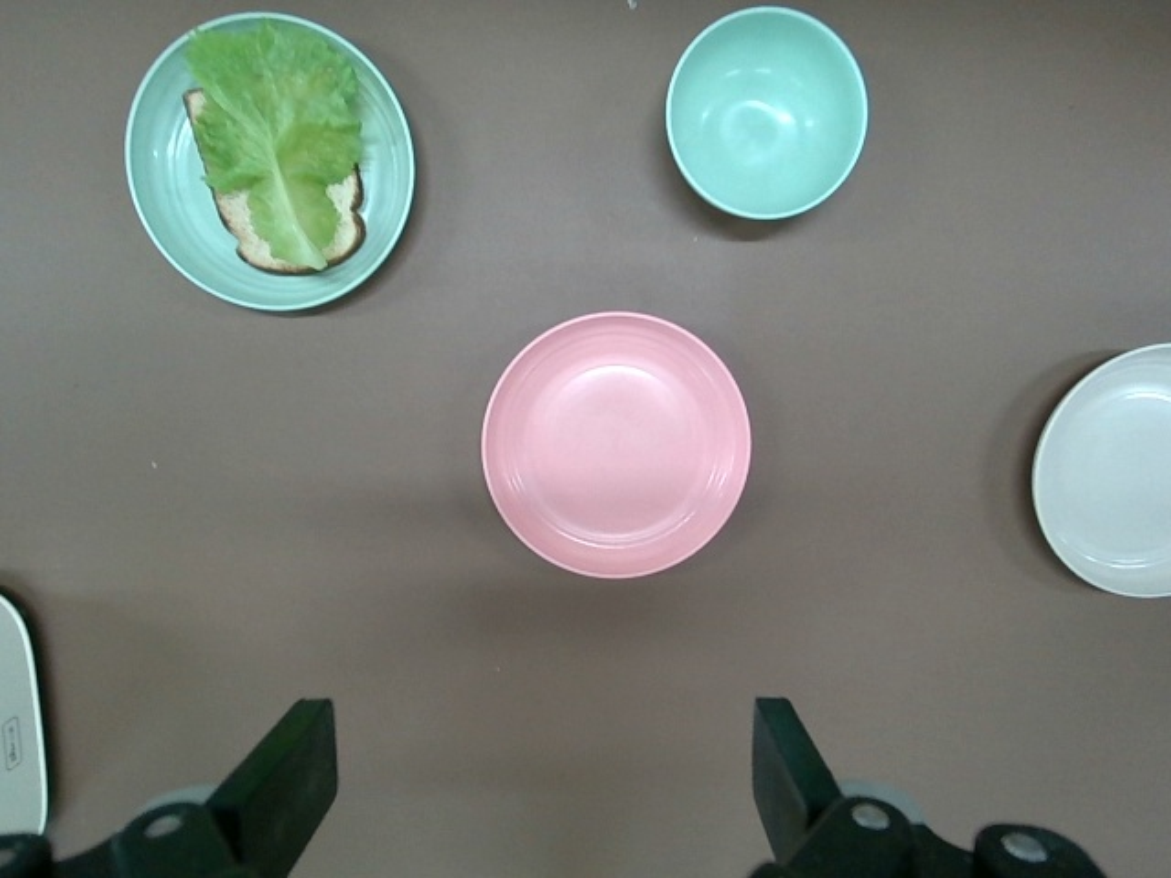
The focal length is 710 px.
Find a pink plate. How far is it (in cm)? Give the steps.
Location: (615, 449)
Edge pixels: (482, 445), (749, 445)
Apparent size = 749 - 482 = 267 px
Real size ~ 19.8 cm
Depth = focal length * real size / apparent size = 710 * 19.8 / 267 = 52.7 cm
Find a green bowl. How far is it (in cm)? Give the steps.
Location: (765, 96)
Edge pixels: (666, 113), (866, 113)
Apparent size = 866 - 666 = 200 px
Real size ~ 13.4 cm
Depth = focal length * real size / apparent size = 710 * 13.4 / 200 = 47.6 cm
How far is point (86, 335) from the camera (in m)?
0.53
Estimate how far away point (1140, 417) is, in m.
0.54
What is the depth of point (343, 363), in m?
0.53
